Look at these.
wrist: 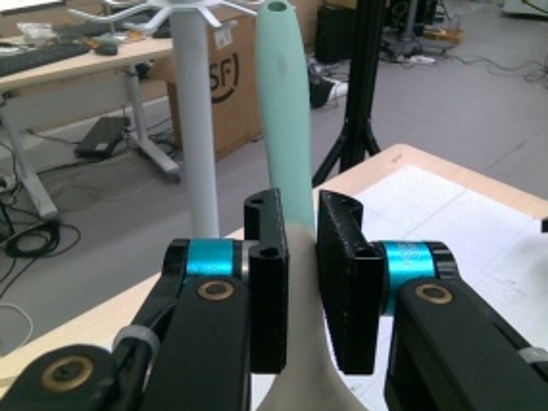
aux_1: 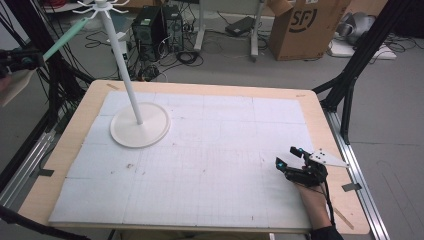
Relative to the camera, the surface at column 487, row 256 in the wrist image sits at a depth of 67 cm.
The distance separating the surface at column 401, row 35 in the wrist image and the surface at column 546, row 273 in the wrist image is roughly 372 cm.
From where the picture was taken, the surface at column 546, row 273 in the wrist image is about 64 cm away.
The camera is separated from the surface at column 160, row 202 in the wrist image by 192 cm.
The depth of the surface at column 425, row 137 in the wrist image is 238 cm.
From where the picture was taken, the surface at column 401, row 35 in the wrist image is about 388 cm away.
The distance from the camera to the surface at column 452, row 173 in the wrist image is 87 cm.
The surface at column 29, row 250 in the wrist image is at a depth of 165 cm.
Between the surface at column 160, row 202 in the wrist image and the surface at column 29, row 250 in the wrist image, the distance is 57 cm.
